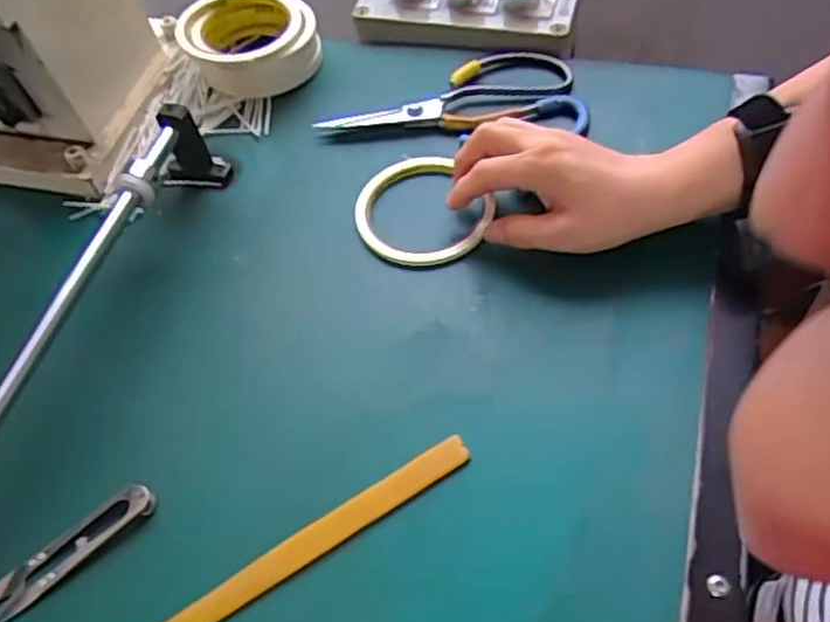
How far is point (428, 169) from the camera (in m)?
0.462
